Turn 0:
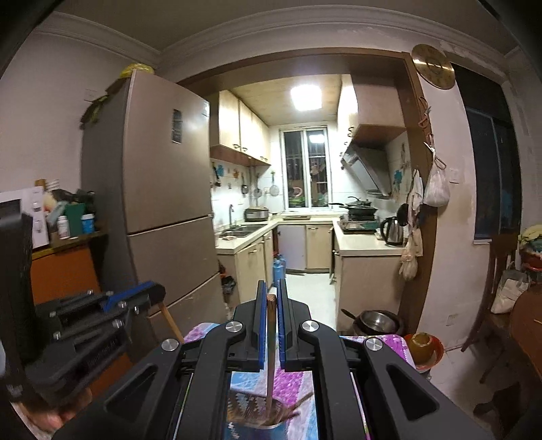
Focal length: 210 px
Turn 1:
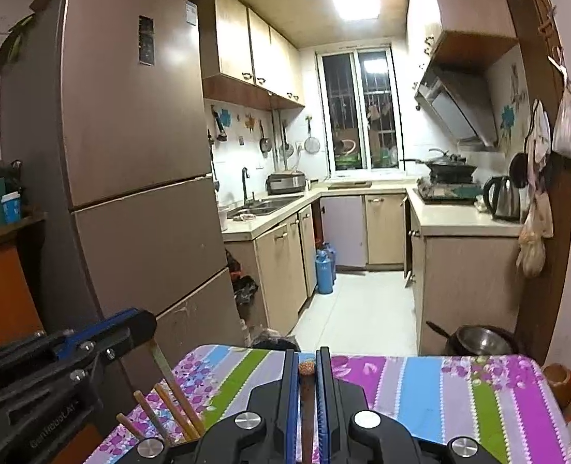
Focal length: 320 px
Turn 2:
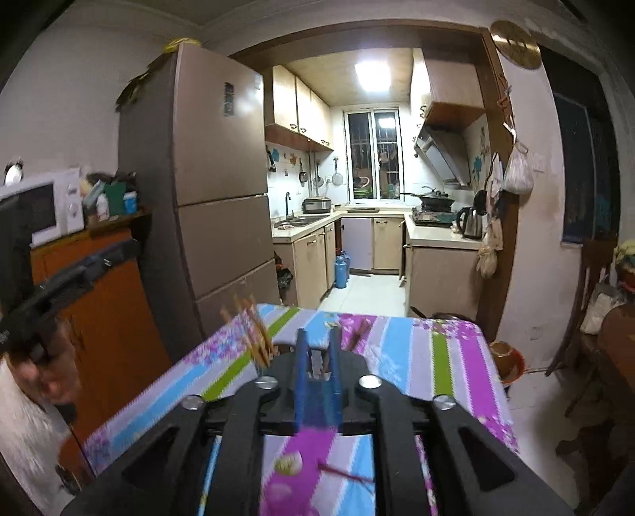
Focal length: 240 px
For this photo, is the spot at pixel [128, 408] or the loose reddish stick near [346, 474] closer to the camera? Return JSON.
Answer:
{"answer": "loose reddish stick near [346, 474]"}
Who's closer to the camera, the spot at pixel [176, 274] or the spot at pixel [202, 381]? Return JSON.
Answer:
{"answer": "spot at pixel [202, 381]"}
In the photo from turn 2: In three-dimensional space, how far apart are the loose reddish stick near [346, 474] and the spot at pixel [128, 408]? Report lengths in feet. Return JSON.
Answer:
{"answer_ft": 1.6}
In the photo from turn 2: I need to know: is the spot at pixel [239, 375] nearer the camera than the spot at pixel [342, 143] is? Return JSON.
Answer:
{"answer": true}
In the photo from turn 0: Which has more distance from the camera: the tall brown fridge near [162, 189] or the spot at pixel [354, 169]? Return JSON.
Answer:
{"answer": "spot at pixel [354, 169]"}
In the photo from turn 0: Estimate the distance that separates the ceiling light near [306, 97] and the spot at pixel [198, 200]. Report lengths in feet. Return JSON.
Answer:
{"answer_ft": 6.5}
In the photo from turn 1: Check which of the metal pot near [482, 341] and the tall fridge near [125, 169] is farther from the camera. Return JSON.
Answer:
{"answer": "metal pot"}
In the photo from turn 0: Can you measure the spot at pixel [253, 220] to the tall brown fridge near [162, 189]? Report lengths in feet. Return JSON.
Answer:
{"answer_ft": 7.6}
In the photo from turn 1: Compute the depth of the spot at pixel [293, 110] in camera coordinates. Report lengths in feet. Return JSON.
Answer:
{"answer_ft": 10.5}
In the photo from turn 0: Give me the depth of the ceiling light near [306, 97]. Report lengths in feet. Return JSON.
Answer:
{"answer_ft": 7.0}
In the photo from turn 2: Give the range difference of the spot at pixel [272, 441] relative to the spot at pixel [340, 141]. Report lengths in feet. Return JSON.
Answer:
{"answer_ft": -9.1}
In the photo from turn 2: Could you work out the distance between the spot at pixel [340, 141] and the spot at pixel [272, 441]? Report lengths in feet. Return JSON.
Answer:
{"answer_ft": 11.5}
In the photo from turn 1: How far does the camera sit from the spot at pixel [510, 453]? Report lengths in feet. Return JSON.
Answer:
{"answer_ft": 0.9}
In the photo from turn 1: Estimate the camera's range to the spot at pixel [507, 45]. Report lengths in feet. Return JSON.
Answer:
{"answer_ft": 3.5}
